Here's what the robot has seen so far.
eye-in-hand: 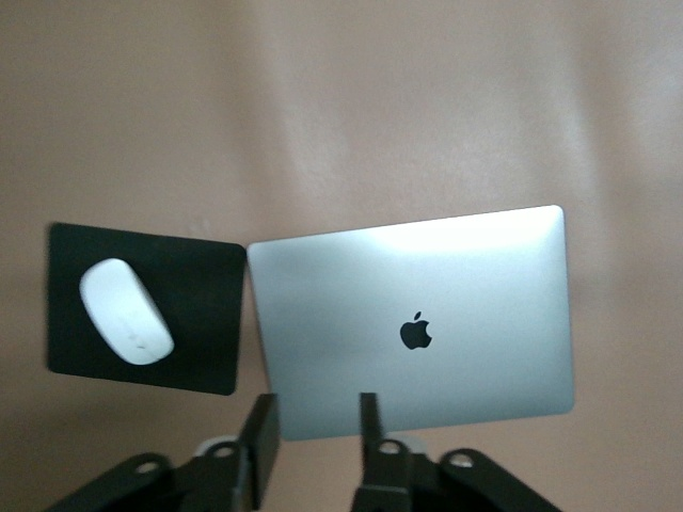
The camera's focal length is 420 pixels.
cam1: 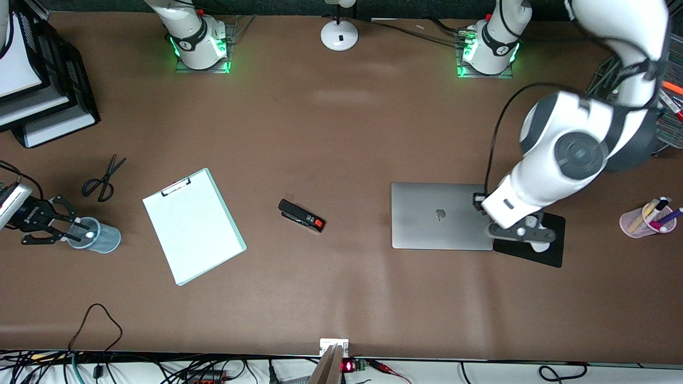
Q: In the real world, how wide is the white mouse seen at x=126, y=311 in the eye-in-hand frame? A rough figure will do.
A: 2 inches.
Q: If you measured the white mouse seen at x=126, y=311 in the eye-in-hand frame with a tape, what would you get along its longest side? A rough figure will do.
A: 4 inches.
